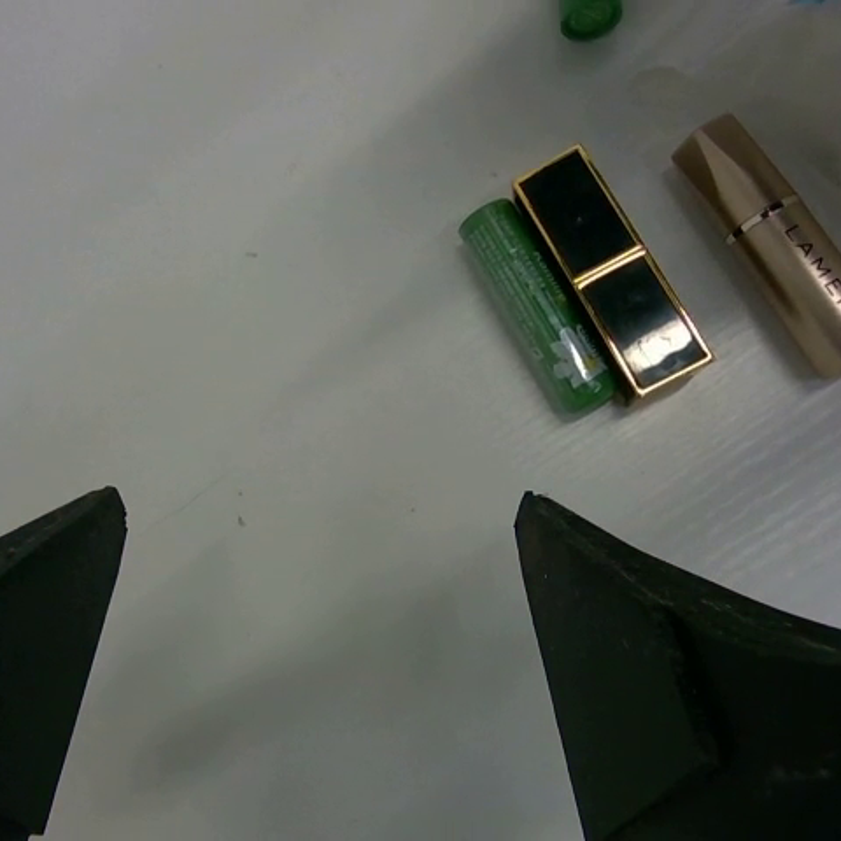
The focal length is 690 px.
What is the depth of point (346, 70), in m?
0.24
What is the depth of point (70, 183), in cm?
26.7
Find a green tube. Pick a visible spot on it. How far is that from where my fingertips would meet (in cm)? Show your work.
Where the fingertips would meet: at (318, 507), depth ~ 14.9 cm
Green tube: at (544, 319), depth ~ 20.0 cm
Forward = object depth - fingertip depth = 20.0 - 14.9 = 5.1 cm
Right of the fingertips ~ 6.3 cm
Down from the fingertips ~ -4.8 cm
Straight-line distance = sqrt(forward**2 + right**2 + down**2) = sqrt(5.1**2 + 6.3**2 + (-4.8)**2) = 9.4 cm
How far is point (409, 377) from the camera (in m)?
0.23
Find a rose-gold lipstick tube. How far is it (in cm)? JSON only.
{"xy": [808, 281], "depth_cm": 18.4}
